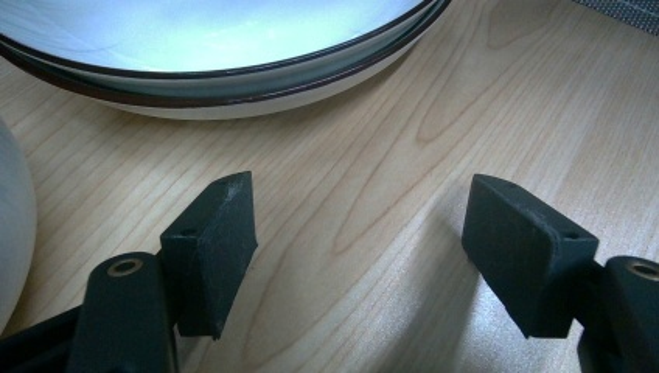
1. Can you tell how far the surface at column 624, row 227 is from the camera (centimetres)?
Roughly 10.7 centimetres from the viewpoint.
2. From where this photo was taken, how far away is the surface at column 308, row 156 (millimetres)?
The surface at column 308, row 156 sits about 117 millimetres away.
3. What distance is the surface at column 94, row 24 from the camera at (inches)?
I'd say 4.8 inches.
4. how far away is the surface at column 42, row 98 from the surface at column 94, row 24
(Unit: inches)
It comes to 1.4 inches.
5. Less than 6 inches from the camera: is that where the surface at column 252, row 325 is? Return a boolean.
True
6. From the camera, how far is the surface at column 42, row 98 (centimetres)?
It's 12.7 centimetres away.
